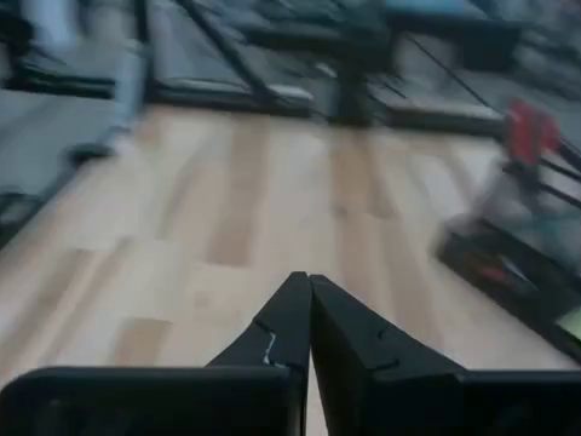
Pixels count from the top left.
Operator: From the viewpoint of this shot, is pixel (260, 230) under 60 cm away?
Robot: Yes
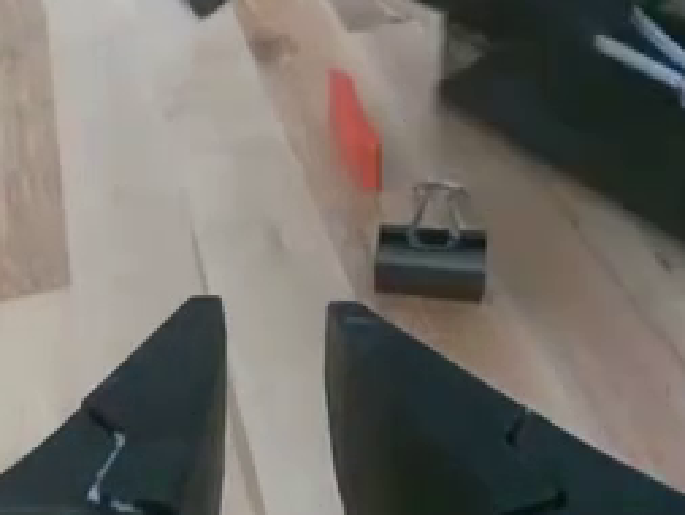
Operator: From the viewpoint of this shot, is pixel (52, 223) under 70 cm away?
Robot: Yes
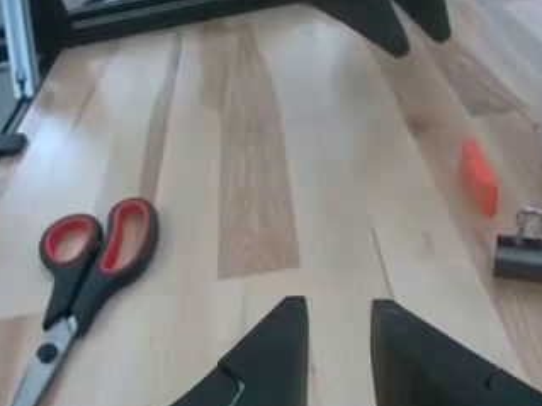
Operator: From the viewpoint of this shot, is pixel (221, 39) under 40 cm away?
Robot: No
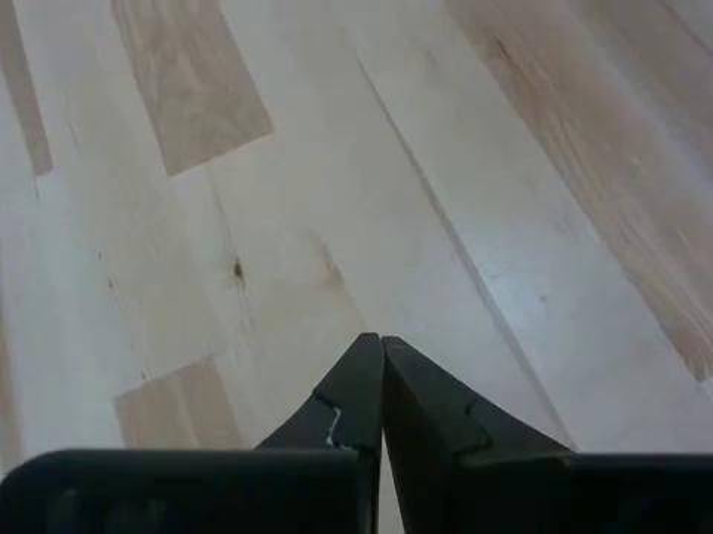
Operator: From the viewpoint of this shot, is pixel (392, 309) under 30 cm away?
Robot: Yes
